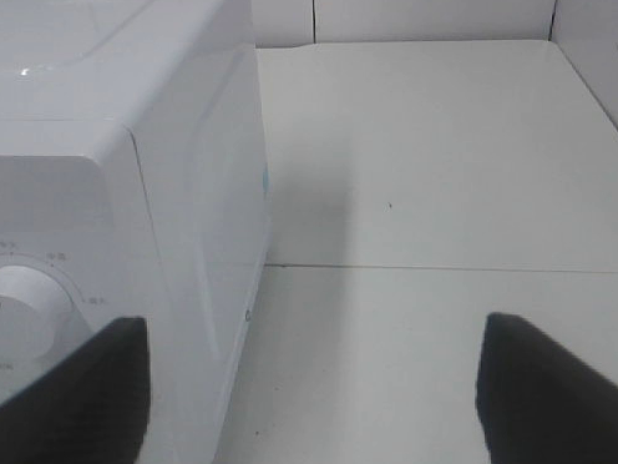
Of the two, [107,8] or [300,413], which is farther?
[300,413]

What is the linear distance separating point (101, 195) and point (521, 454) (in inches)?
7.23

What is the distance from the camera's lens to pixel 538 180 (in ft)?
2.185

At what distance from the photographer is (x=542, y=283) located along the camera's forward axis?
0.537 meters

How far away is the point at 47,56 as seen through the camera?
0.316m

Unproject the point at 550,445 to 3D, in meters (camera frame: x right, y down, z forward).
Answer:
(0.035, 0.031, 0.093)

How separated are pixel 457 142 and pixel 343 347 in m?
0.357

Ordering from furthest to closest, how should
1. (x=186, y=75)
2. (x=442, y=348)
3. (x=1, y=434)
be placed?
(x=442, y=348), (x=186, y=75), (x=1, y=434)

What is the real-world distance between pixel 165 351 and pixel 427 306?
0.274 meters

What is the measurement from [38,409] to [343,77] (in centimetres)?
88.6

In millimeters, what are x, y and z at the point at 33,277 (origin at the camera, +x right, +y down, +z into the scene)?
(-113, 18, 258)

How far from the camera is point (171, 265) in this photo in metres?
0.309

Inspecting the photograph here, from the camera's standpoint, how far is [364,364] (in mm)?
473

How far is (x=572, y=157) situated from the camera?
702 millimetres

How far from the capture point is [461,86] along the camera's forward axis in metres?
0.878

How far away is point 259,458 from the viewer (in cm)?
41.5

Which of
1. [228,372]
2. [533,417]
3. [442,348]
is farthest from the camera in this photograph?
[442,348]

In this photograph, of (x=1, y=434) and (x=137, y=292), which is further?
(x=137, y=292)

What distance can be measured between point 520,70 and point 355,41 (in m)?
0.268

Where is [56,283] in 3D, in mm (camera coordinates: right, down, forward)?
(-105, 21, 263)

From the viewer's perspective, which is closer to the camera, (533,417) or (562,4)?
(533,417)

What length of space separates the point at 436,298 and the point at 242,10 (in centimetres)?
27.9

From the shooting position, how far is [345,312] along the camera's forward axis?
20.44 inches
